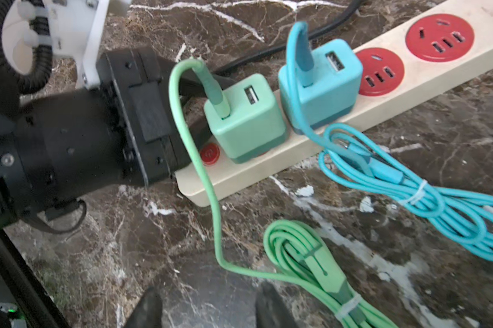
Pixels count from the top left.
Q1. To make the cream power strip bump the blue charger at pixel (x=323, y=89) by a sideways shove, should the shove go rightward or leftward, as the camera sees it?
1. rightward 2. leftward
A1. 2

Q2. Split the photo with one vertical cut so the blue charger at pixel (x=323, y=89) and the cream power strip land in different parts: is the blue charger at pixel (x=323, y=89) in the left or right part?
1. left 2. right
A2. 1

